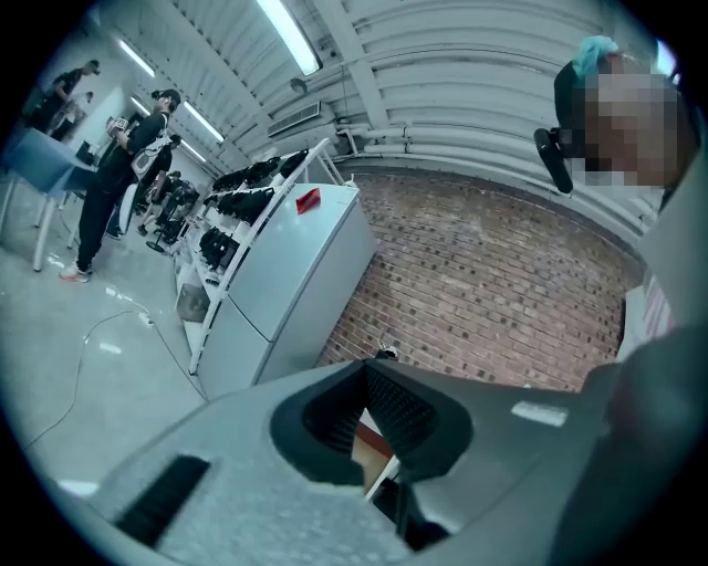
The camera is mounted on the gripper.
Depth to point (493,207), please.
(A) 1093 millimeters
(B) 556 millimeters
A

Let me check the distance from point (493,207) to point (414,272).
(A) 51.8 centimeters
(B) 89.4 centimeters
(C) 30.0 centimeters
B

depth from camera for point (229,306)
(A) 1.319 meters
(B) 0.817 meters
B

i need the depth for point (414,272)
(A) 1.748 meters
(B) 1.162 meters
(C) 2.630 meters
B

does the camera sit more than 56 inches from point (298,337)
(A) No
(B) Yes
A

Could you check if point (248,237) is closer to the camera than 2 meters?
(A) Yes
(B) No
A

